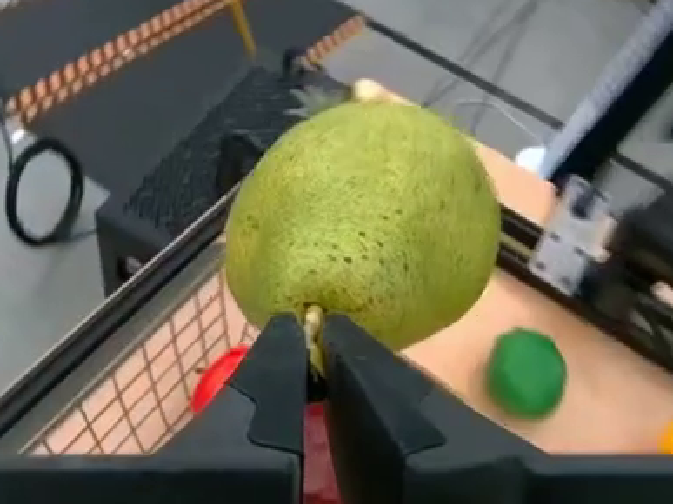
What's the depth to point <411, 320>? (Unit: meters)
0.134
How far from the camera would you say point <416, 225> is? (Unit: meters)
0.131
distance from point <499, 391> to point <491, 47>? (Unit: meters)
2.371
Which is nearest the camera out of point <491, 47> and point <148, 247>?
point <148, 247>
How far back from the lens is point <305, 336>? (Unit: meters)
0.095
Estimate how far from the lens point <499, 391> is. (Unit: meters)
0.527
